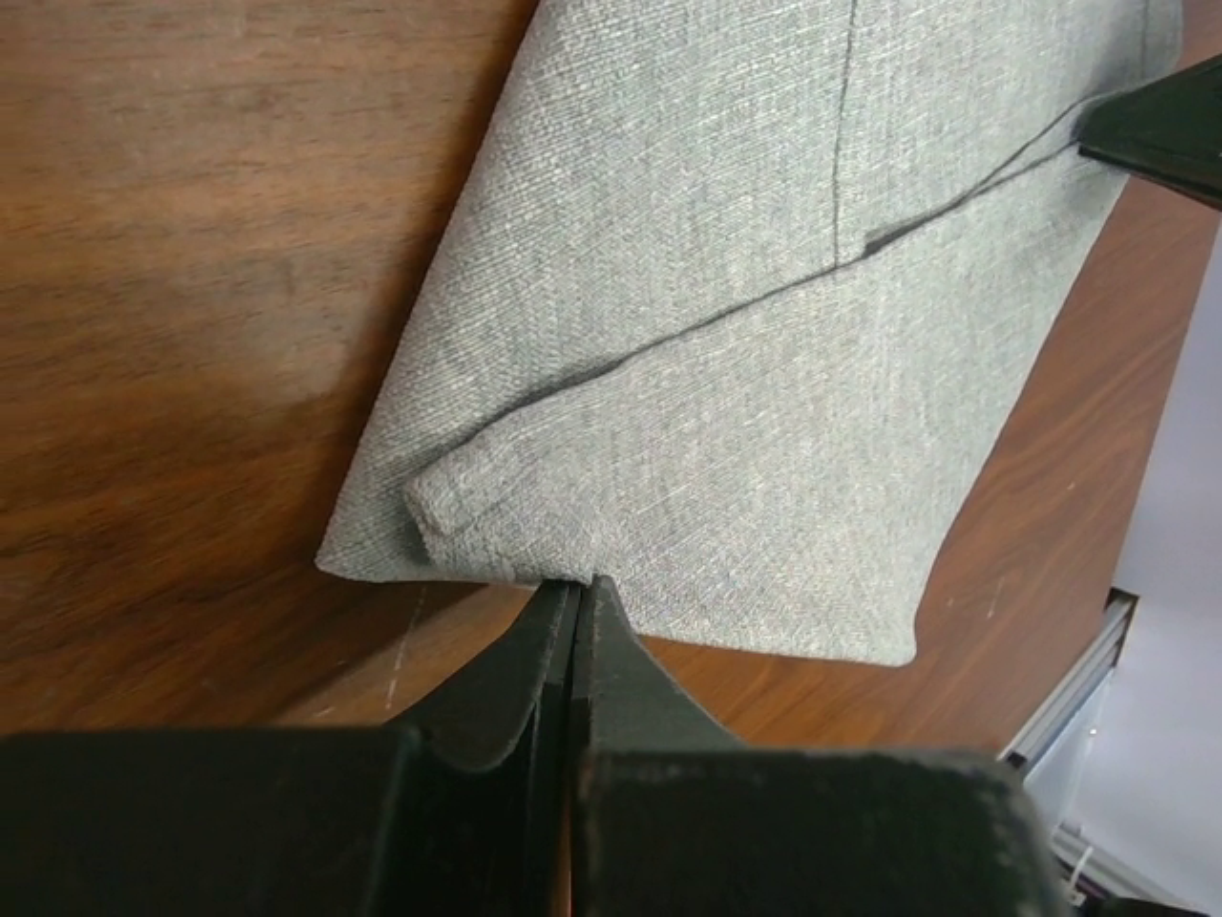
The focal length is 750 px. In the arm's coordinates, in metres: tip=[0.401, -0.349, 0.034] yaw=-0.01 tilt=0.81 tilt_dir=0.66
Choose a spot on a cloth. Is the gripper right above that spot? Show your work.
Cloth: at (766, 243)
Going straight down, the gripper lands at: (532, 554)
Gap right in the picture ~ 0.061 m
Gap up in the picture ~ 0.063 m
Picture right, in the arm's axes = (cos(yaw), sin(yaw)) = (cos(-0.01), sin(-0.01)) = (1.000, -0.010)
Picture up, in the arm's axes = (-sin(yaw), cos(yaw)) = (0.010, 1.000)
Move = gap right * picture right + gap up * picture up = 0.061 * (1.000, -0.010) + 0.063 * (0.010, 1.000) = (0.062, 0.062) m
New position = tip + move = (0.401, -0.349) + (0.062, 0.062) = (0.463, -0.287) m
Distance to move = sqrt(0.062**2 + 0.062**2) = 0.088 m
Lined up (within 0.02 m)? 0.088 >= 0.02, so no
